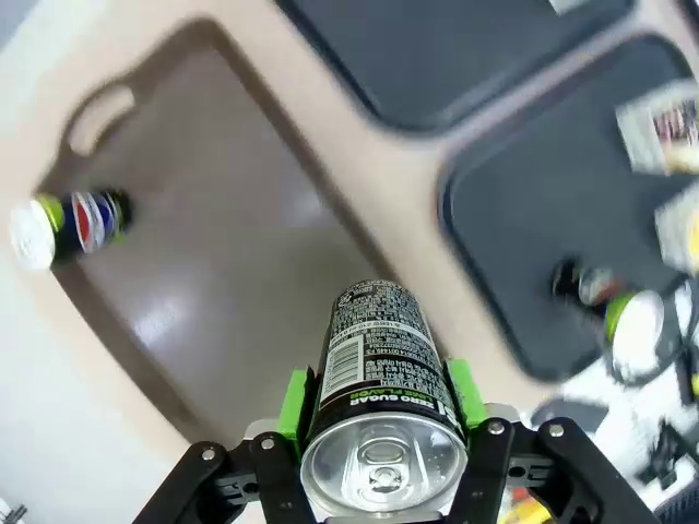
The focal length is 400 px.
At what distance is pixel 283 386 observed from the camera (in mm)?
382

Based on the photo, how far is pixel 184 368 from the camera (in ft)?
1.25

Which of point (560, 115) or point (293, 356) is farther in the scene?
point (293, 356)

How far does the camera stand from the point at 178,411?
0.39m

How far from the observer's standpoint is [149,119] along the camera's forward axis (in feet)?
1.01

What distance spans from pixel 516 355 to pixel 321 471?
1.027 feet

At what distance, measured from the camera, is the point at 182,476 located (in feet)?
0.29

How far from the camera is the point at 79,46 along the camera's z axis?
28.3 centimetres

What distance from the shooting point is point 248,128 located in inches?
12.22

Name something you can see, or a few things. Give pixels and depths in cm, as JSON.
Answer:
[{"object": "brown tray", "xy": [251, 262], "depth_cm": 34.4}, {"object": "held can", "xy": [377, 382], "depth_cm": 11.6}]

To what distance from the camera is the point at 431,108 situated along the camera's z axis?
0.30m

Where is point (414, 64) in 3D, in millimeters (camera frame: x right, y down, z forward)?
(53, -166, 293)

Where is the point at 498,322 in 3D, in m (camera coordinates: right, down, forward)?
(0.140, 0.052, 0.353)

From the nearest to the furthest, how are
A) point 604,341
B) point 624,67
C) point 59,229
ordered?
point 59,229 → point 604,341 → point 624,67

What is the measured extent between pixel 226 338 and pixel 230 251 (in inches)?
3.48

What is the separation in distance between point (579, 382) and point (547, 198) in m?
0.39

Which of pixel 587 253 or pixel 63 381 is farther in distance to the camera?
pixel 63 381

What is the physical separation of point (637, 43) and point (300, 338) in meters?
0.45
